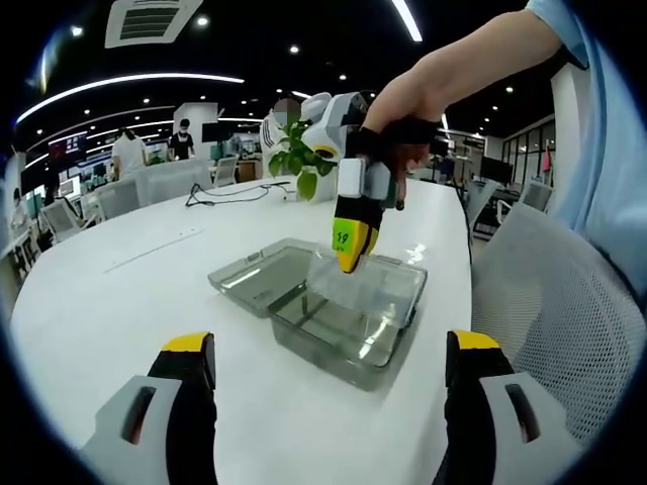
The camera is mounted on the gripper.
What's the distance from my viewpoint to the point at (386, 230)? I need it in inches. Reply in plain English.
The camera is separated from the point at (386, 230) by 20.0 inches.
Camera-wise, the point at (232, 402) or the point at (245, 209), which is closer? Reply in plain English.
Between the point at (245, 209) and the point at (232, 402), the nearer to the camera turns out to be the point at (232, 402).
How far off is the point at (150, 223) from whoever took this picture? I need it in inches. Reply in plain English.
The distance from the camera to the point at (150, 223) is 20.1 inches.
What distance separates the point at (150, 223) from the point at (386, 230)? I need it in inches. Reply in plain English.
From the point at (150, 223) to the point at (386, 230) it is 28.4 inches.
